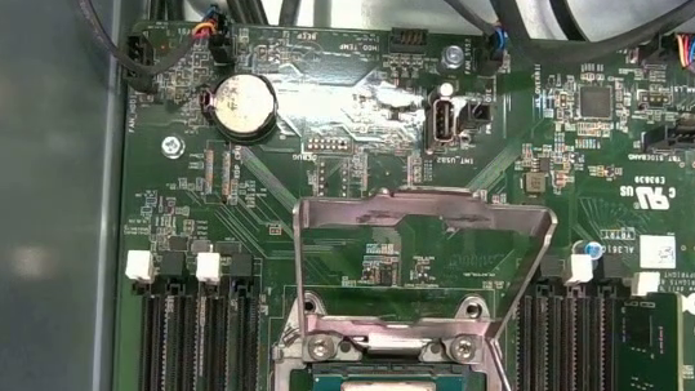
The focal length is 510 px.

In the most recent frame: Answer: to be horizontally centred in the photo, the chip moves left.
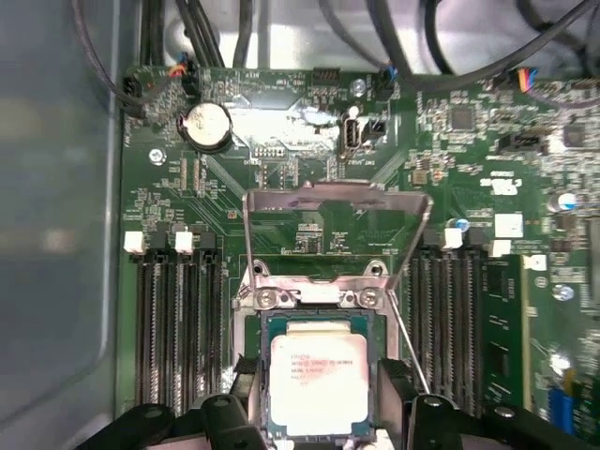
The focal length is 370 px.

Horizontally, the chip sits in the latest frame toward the right.
